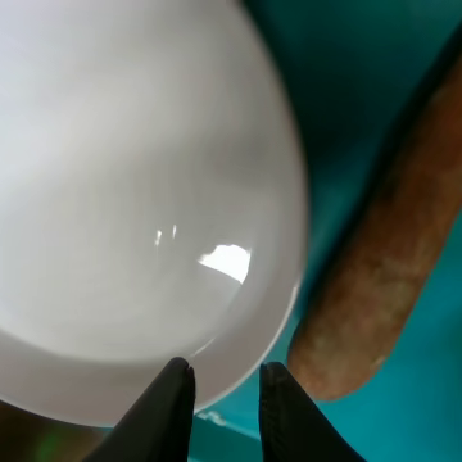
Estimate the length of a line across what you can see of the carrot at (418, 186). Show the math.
True size ~ 2.0 cm
Opposite edges: (388, 169), (459, 209)
Size in pixels = sqrt((459 - 388)**2 + (209 - 169)**2) = 81 px
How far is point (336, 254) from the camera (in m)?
0.135
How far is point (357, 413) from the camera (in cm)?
16.6
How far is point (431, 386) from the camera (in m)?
0.152
